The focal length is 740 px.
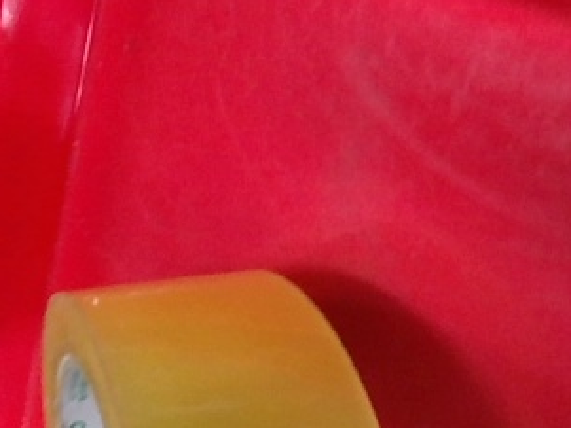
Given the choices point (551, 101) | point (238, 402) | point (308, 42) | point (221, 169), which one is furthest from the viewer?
point (221, 169)

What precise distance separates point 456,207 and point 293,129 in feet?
0.155

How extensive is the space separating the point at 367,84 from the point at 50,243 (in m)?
0.128

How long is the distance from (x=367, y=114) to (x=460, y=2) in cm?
3.2

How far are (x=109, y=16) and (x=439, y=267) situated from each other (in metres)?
0.122

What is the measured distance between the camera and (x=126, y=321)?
141 mm

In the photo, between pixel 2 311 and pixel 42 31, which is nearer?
pixel 42 31

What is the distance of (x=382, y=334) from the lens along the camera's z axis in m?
0.189

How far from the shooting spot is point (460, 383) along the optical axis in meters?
0.180

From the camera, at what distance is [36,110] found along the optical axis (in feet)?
0.745

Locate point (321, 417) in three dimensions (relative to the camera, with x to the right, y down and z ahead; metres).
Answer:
(0.007, 0.038, 0.135)

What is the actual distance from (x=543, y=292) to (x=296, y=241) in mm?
65

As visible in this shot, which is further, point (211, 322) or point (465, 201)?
point (465, 201)

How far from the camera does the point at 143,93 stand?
0.220 m

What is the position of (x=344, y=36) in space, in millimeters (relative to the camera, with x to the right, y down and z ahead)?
(14, -42, 184)

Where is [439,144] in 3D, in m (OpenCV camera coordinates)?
(0.035, -0.016, 0.175)

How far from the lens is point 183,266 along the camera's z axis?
0.729 feet

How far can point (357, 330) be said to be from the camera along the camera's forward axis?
0.634ft

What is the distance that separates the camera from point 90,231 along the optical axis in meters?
0.241

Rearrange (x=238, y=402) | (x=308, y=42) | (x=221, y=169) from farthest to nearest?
(x=221, y=169), (x=308, y=42), (x=238, y=402)

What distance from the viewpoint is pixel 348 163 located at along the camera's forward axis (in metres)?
0.188

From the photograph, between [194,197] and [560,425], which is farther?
[194,197]
